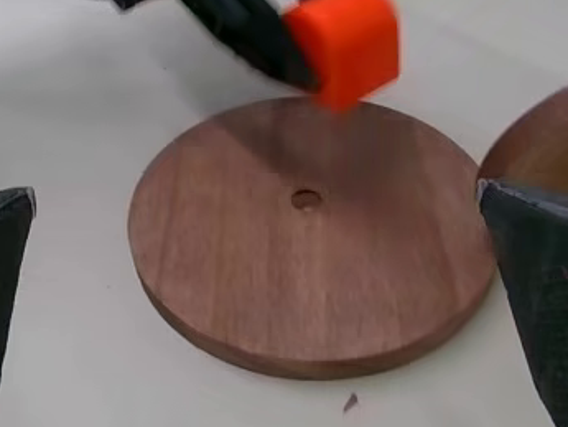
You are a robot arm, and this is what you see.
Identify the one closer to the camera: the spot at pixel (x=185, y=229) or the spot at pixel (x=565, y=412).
the spot at pixel (x=565, y=412)
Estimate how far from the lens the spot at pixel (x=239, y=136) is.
28.6 cm
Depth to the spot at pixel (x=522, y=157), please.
19.8 cm
